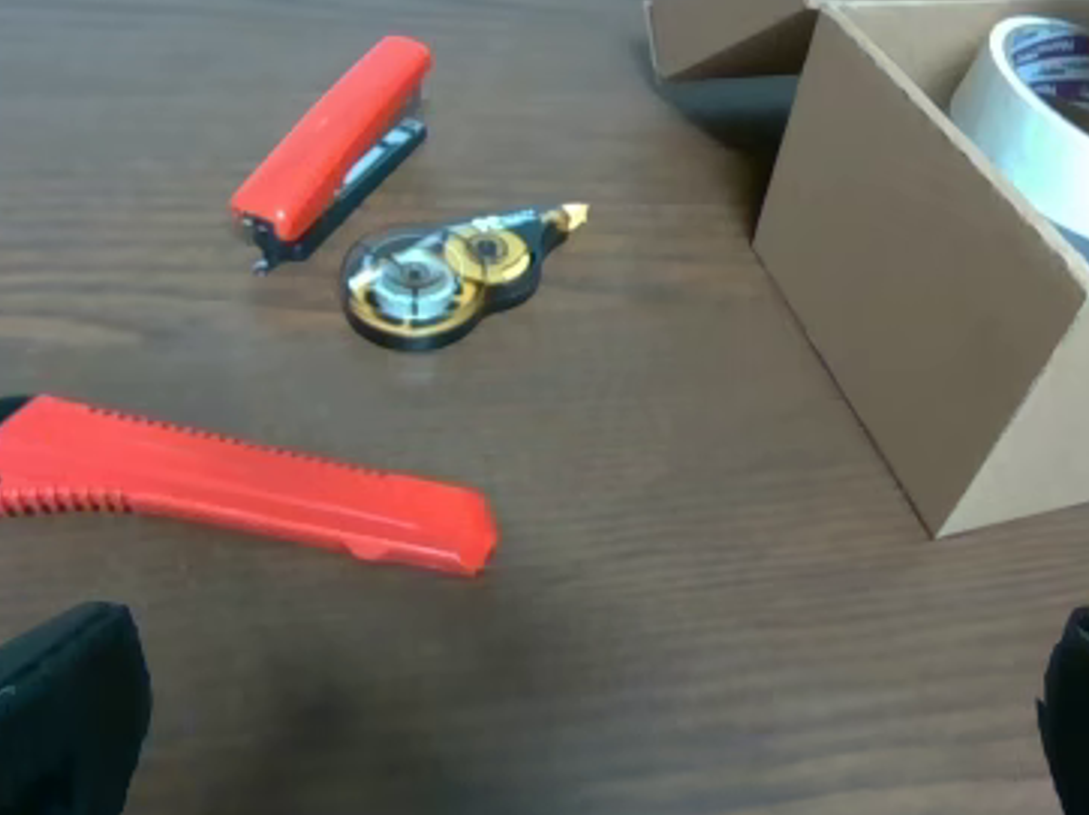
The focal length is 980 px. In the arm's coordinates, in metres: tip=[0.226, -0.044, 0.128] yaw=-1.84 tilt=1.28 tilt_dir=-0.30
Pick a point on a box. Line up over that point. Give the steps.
Box: at (1045, 389)
Where the gripper would land: below the image
Gap right in the image ~ 0.122 m
Gap up in the image ~ 0.116 m
Image right, in the arm's axes = (cos(yaw), sin(yaw)) = (cos(-1.84), sin(-1.84)) = (-0.266, -0.964)
Image up, in the arm's axes = (-sin(yaw), cos(yaw)) = (0.964, -0.266)
Move = gap right * image right + gap up * image up = 0.122 * (-0.266, -0.964) + 0.116 * (0.964, -0.266) = (0.079, -0.148) m
Target = tip + move = (0.226, -0.044) + (0.079, -0.148) = (0.305, -0.192) m
Distance to move = sqrt(0.079**2 + (-0.148)**2) = 0.168 m
Lined up before the move (within 0.02 m)? 0.168 >= 0.02, so no
